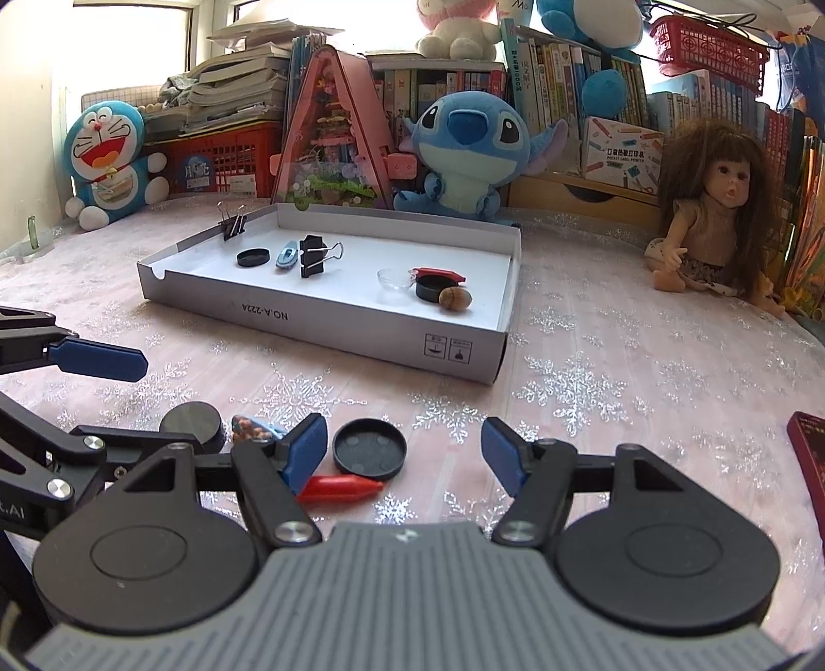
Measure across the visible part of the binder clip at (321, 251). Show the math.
True span ~ 3.2 cm
Endpoints: (321, 236), (322, 272)
Apparent span = sqrt((322 - 321)**2 + (272 - 236)**2) = 36 px
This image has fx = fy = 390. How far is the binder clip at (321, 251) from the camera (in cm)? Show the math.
Depth = focal length * true span / apparent span = 390 * 3.2 / 36 = 34.7 cm
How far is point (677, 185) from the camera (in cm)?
37.1
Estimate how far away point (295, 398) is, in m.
0.20
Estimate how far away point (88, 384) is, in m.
0.19
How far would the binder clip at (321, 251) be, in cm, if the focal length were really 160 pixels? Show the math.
Depth = focal length * true span / apparent span = 160 * 3.2 / 36 = 14.2 cm
